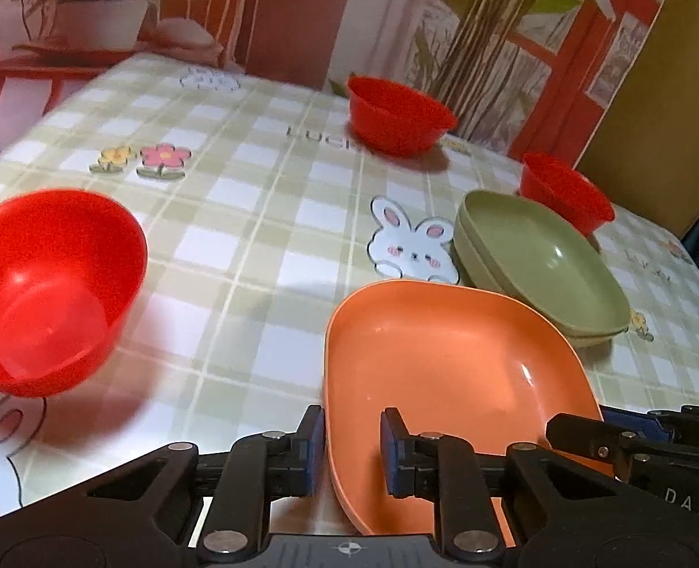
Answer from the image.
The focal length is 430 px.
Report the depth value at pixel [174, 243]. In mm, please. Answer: 235 mm.
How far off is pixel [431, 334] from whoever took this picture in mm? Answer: 224 mm.
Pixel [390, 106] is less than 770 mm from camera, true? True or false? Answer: True.
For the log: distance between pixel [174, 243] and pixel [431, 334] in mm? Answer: 155 mm.
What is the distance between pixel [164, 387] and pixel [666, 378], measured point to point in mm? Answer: 374 mm.
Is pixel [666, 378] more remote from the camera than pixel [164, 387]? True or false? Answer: True.
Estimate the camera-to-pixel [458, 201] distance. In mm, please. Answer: 363 mm.
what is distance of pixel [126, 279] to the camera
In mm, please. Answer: 172 mm.
